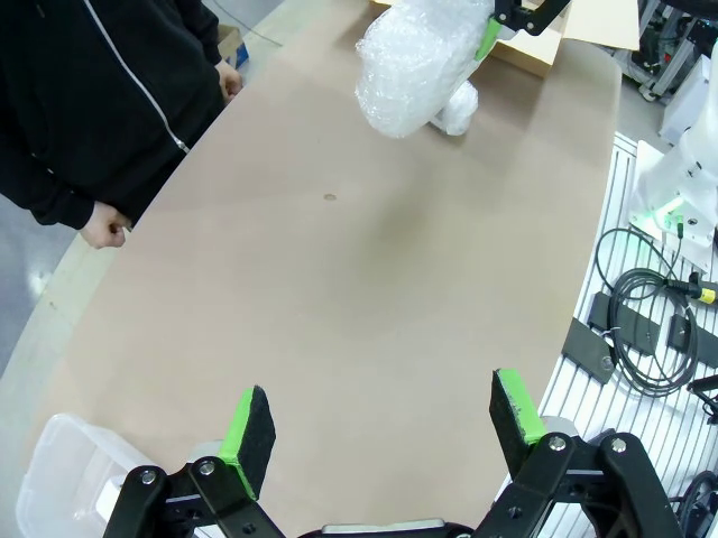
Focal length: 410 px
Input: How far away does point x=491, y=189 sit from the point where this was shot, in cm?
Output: Approximately 53.2cm.
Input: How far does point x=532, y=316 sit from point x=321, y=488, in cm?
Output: I get 32.6cm.
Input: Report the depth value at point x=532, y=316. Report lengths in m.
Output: Close to 0.474m.
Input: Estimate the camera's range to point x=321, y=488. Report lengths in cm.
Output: Maybe 41.7cm.
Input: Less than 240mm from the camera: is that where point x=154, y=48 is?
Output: no
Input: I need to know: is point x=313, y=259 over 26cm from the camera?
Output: yes
